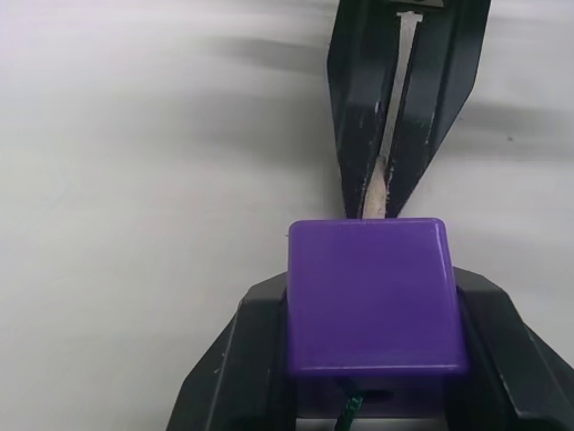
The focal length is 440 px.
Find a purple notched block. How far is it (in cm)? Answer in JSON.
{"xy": [375, 323], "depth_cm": 6.9}
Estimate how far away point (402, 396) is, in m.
0.073
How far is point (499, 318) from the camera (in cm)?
7.0
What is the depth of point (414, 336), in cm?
6.8
